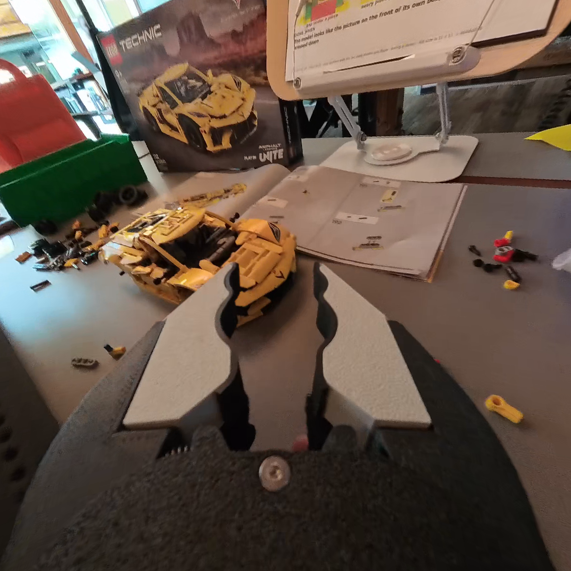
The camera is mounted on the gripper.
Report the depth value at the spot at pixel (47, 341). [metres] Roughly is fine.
0.30 metres
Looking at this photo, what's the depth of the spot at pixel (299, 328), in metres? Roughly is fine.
0.24 metres
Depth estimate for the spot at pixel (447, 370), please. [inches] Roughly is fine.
7 inches
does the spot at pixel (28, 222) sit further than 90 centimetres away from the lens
no
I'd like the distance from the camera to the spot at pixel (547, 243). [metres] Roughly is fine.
0.25 metres
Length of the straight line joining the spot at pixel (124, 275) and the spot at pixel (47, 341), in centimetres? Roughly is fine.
12 centimetres
